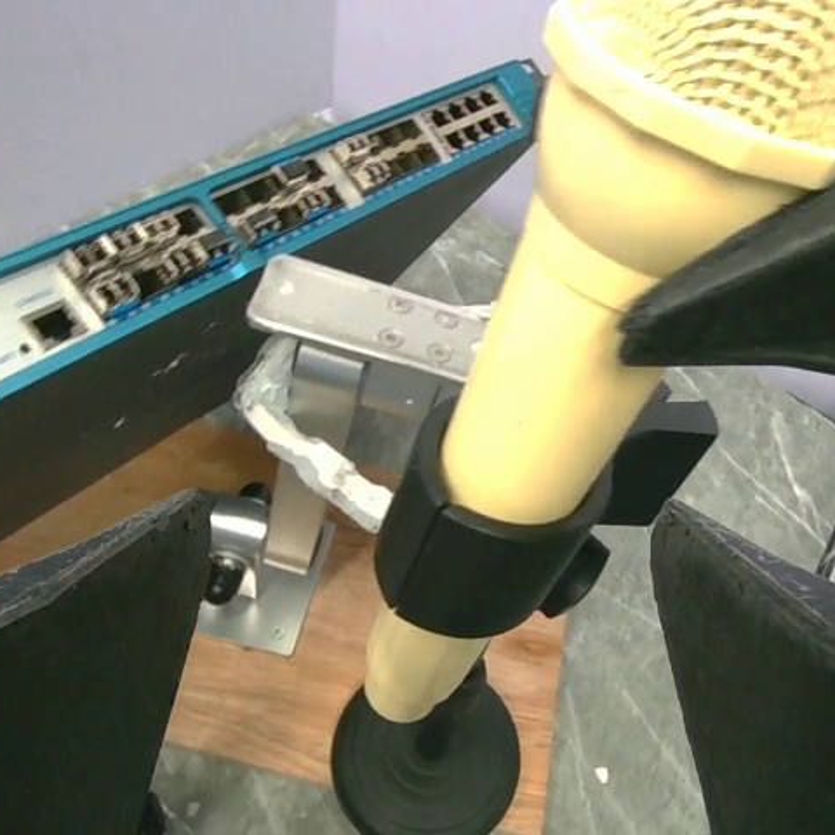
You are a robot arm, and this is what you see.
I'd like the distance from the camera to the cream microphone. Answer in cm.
10.2

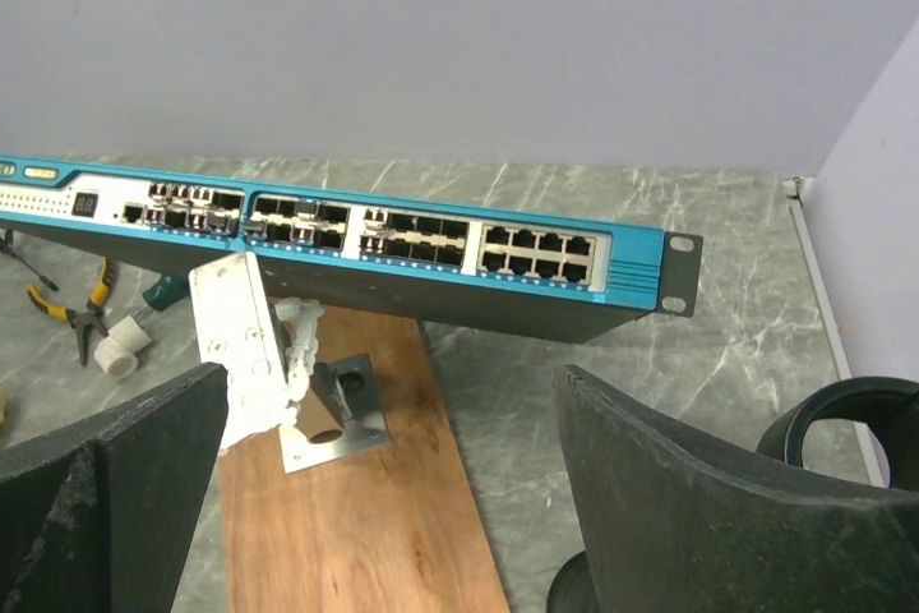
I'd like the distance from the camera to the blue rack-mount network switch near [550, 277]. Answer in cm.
29.0

